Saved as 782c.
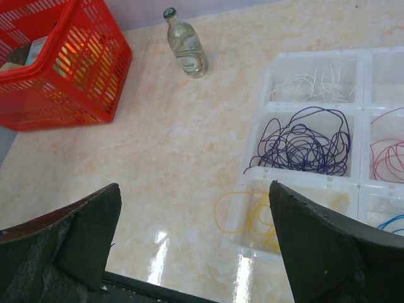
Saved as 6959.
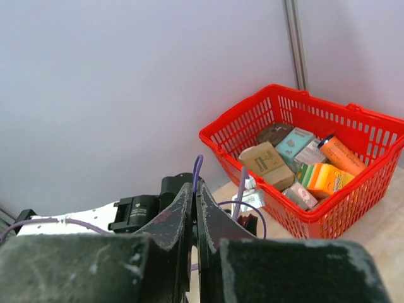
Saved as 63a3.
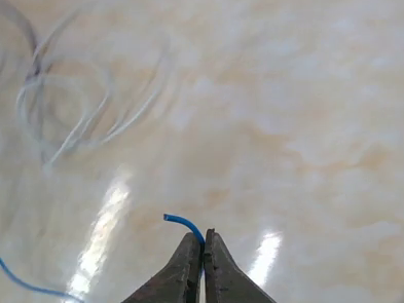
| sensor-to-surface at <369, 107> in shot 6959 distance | 70.9 centimetres |
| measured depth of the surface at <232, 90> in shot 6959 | 79.8 centimetres |
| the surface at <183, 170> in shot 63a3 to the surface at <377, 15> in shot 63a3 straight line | 17.1 centimetres |
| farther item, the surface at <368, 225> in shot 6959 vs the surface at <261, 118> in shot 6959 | the surface at <261, 118> in shot 6959 |
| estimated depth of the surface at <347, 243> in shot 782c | 7.2 centimetres |
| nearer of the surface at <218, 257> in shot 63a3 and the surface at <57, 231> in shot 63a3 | the surface at <218, 257> in shot 63a3 |
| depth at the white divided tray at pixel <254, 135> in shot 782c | 45.0 centimetres |
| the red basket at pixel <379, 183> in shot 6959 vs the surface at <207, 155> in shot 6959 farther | the surface at <207, 155> in shot 6959 |
